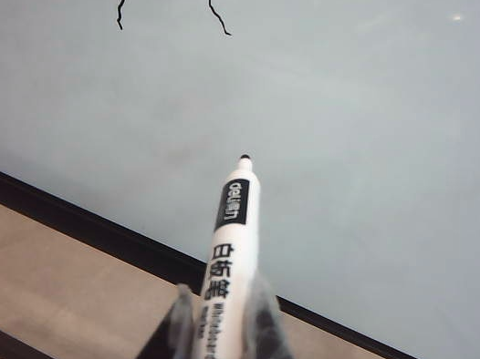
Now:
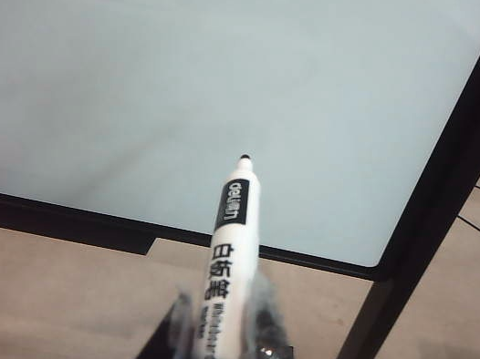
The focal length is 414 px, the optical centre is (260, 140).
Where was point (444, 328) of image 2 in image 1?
out of view
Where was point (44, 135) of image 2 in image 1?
[199, 198]
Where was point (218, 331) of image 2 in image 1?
on the gripper
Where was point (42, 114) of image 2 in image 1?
[202, 181]
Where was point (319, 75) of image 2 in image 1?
out of view
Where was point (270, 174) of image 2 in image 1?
[408, 276]
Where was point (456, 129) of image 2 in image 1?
out of view
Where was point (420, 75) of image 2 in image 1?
out of view
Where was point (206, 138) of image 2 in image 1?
[348, 229]
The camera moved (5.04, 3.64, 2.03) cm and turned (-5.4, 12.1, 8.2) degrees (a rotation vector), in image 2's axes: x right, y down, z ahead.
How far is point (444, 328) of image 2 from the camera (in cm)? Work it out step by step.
Match in image 1: out of view, so can't triangulate
Estimated depth ≈ 118.6 cm
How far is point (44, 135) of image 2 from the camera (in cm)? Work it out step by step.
Match in image 1: (199, 198)
Lens distortion: small
Without the rotation = (199, 198) rotated by (5.4, -12.1, -8.2) degrees = (113, 176)
Shift in x = 113 - 44 = 69 px
Pixels from centre = 113 - 260 = -147 px
Depth = (focal length * move right - pixels from centre * move ahead) / shift = (414 * 5.04 - (-147) * 2.03) / 69 = (2086.56 - (-298.41)) / 69 = 2384.97 / 69 = 34.6 cm
